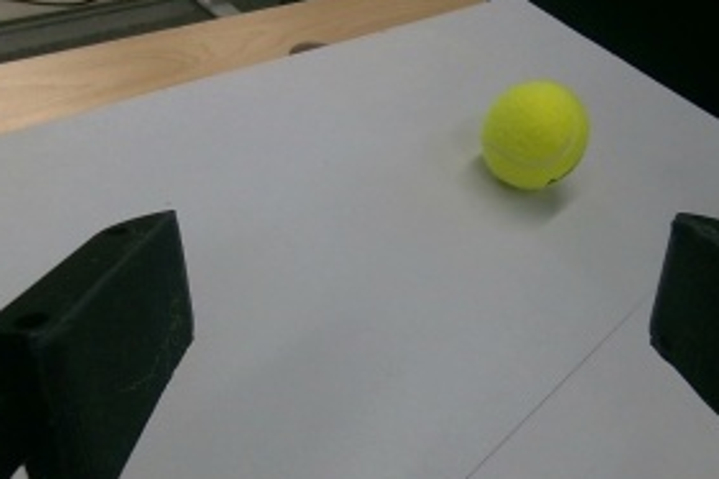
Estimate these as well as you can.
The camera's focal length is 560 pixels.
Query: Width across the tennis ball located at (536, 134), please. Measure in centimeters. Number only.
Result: 6.2
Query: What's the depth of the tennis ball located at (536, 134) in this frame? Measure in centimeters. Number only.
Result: 32.2
